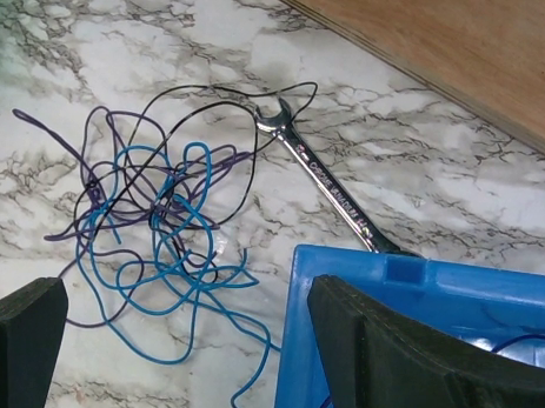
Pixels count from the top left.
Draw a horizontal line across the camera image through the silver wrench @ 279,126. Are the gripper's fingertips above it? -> No.
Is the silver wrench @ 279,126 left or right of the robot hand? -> Right.
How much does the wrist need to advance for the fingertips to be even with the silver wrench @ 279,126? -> 6.1 inches.
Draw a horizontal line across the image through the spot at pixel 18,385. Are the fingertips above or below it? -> Above.
